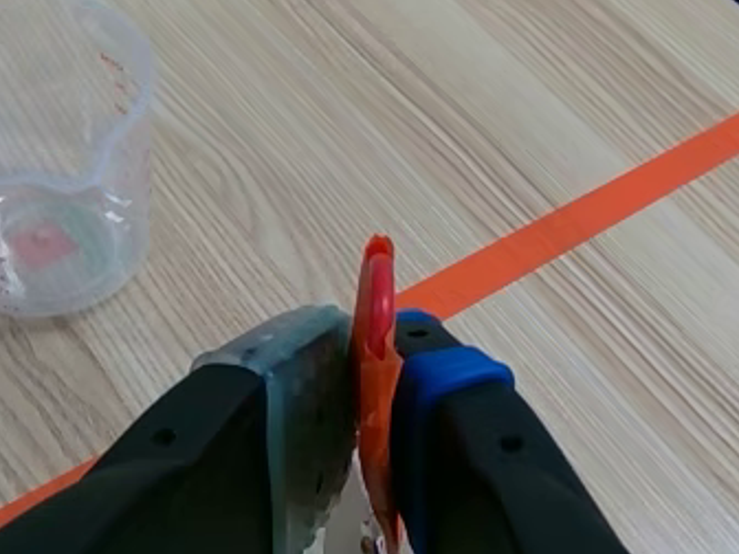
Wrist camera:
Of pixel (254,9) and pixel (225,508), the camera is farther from pixel (254,9).
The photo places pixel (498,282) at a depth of 35 cm.
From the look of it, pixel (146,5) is 43 cm from the camera.
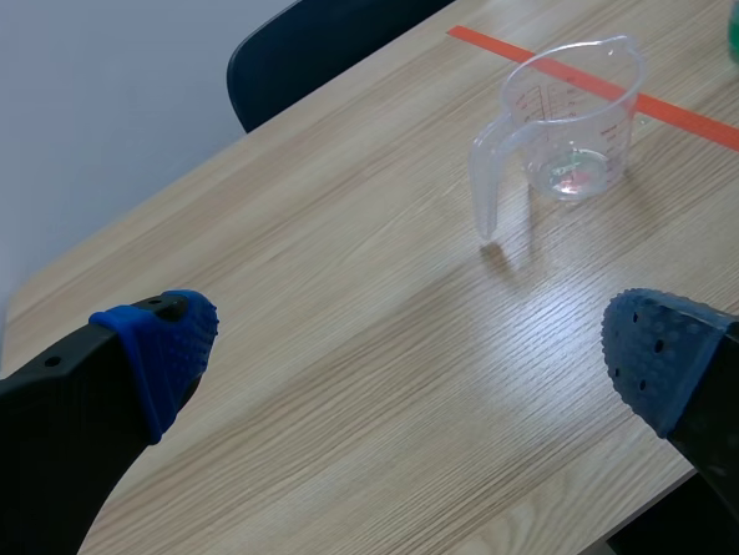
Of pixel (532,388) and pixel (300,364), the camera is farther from pixel (300,364).
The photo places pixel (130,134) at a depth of 82 cm.
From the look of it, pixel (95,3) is 79 cm from the camera.
